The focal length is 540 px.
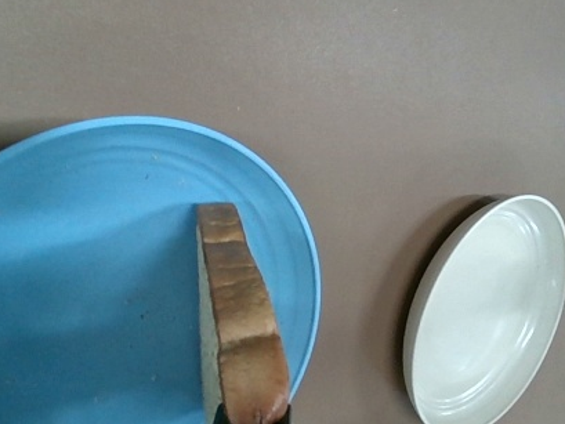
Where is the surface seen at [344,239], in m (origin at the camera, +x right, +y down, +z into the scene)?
(0.038, 0.017, 0.330)

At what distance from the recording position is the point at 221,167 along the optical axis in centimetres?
25.2

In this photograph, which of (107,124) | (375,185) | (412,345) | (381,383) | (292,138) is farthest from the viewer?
(381,383)

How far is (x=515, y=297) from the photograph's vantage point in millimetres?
456

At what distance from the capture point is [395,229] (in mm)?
356

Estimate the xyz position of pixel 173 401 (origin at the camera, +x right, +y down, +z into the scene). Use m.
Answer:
(-0.055, 0.096, 0.266)

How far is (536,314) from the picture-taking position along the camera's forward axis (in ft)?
1.540

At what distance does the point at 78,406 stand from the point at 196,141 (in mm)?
130

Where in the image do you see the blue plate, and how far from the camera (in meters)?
[4, 310], 0.211 meters

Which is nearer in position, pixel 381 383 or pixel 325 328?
pixel 325 328

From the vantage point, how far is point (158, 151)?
0.234 m

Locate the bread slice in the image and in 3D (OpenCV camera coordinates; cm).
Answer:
(236, 323), at (-1.3, 3.2, 15.2)

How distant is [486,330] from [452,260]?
0.326 ft

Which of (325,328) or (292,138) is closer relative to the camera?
(292,138)

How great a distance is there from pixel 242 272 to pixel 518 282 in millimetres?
352

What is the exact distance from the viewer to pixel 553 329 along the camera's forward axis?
0.473m

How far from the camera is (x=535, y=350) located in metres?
0.471

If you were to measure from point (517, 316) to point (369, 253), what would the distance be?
0.662ft

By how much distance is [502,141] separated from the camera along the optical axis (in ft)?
1.330
